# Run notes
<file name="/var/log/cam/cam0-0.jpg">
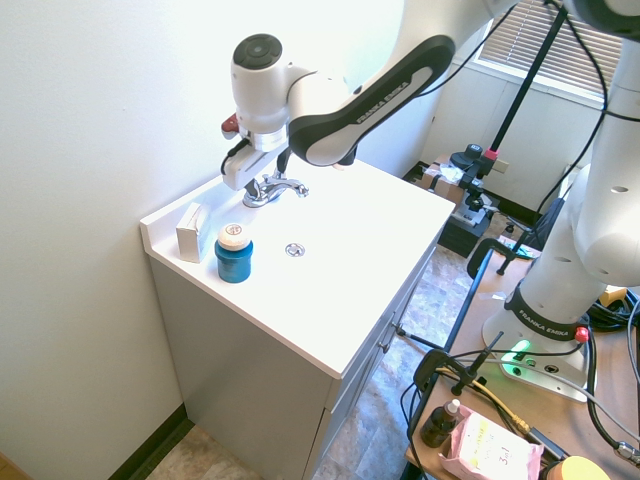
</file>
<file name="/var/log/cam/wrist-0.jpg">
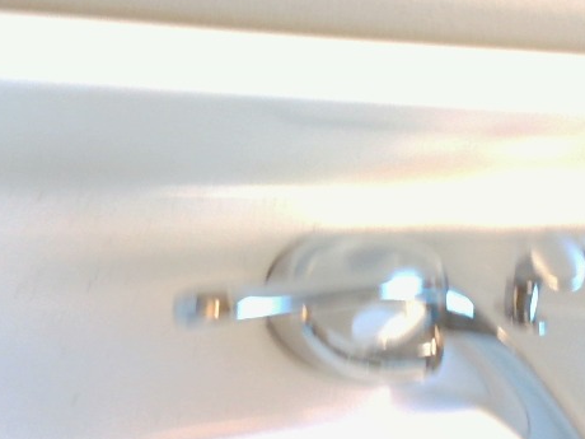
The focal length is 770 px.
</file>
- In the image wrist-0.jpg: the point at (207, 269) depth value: 23.1 cm
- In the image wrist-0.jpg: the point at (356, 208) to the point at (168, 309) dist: 6.8 cm
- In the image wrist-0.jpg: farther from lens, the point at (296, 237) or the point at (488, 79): the point at (296, 237)
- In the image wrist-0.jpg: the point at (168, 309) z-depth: 22.5 cm
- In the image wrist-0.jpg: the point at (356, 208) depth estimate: 24.8 cm
